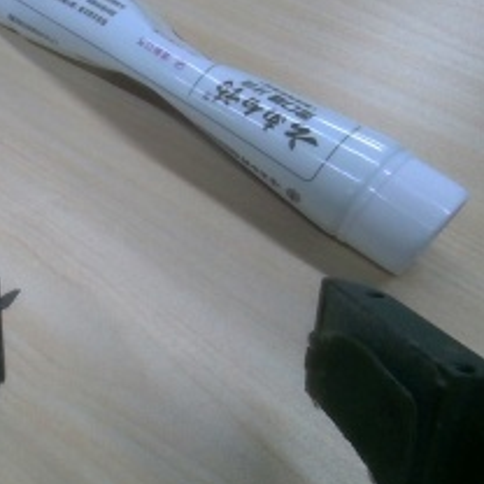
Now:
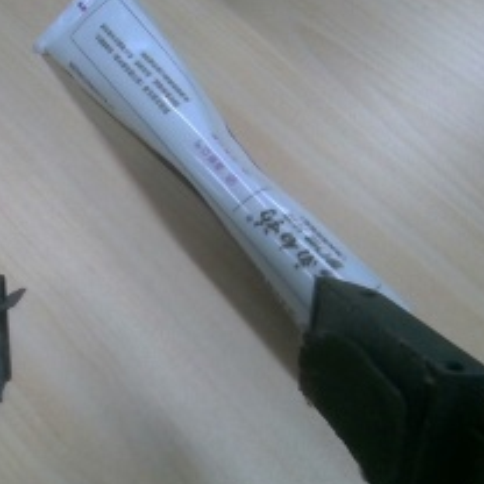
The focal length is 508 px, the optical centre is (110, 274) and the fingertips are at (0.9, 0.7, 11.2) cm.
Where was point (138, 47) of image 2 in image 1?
out of view
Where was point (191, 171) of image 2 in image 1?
[139, 70]
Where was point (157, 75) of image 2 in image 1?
out of view
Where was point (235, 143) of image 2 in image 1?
[182, 41]
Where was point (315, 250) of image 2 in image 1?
[280, 107]
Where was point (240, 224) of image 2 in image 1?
[197, 104]
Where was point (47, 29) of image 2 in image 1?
out of view
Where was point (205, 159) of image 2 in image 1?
[150, 54]
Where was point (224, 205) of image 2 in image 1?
[178, 92]
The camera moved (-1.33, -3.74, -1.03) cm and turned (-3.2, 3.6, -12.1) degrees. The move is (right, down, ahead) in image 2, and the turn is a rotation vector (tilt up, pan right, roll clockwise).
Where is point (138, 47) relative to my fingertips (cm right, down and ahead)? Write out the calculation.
Match in image 1: out of view, so can't triangulate
Depth ≈ 19.0 cm
Right of the camera = (x − centre x) × depth ÷ focal length = (138 − 110) × 19.0 ÷ 508 = 1.0 cm
Down from the camera = (y − centre y) × depth ÷ focal length = (47 − 274) × 19.0 ÷ 508 = -8.5 cm
Offset = (right, down, depth) − fingertips = (1.0, -8.5, 19.0) − (0.9, 0.7, 11.2) = (0.1, -9.2, 7.8) cm
Is that point where the fingertips would close? no
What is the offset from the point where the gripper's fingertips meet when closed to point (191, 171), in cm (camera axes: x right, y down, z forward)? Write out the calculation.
Match in image 1: (139, 70)
Lens distortion: small
With the camera's turn undone = (139, 70) rotated by (3.2, -3.6, 12.1) degrees = (154, 45)
Disparity in y = 45 − 171 = -126 px
Pixels from centre = 45 − 274 = -229 px
Depth = (focal length × move down − pixels from centre × move ahead) ÷ disparity = (508 × (-3.74) − (-229) × (-1.03)) ÷ (-126) = (-1899.92 − 235.87) ÷ (-126) = -2135.79 ÷ (-126) = 17.0 cm
Right of the camera = (x − centre x) × depth ÷ focal length = (191 − 110) × 17.0 ÷ 508 = 2.7 cm
Down from the camera = (y − centre y) × depth ÷ focal length = (171 − 274) × 17.0 ÷ 508 = -3.4 cm
Offset = (right, down, depth) − fingertips = (2.7, -3.4, 17.0) − (0.9, 0.7, 11.2) = (1.8, -4.1, 5.8) cm
Is that point where the fingertips would close? no
